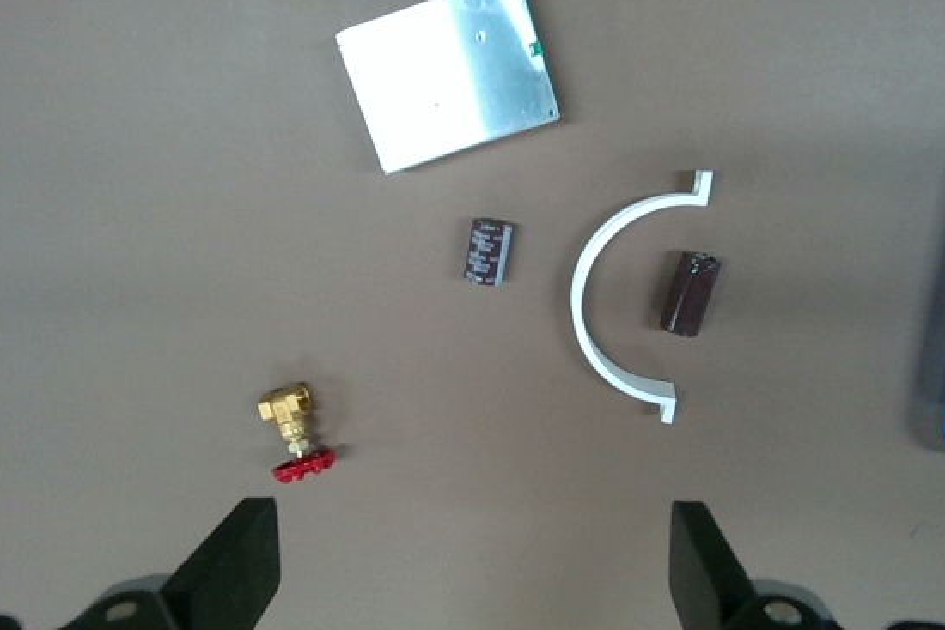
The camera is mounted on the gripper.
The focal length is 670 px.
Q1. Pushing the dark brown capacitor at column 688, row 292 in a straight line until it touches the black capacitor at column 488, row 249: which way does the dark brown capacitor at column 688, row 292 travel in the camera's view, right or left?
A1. Left.

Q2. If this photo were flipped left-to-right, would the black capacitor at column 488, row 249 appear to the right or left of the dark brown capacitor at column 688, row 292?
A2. Right.

